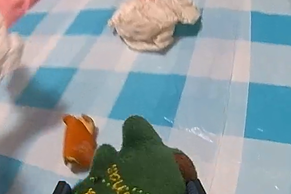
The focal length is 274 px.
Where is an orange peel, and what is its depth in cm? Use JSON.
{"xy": [78, 142], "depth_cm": 19.6}
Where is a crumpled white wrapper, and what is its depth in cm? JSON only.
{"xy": [155, 17], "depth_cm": 25.2}
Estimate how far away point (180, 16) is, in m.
0.25
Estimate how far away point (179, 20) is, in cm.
25.2
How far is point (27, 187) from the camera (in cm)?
19.9
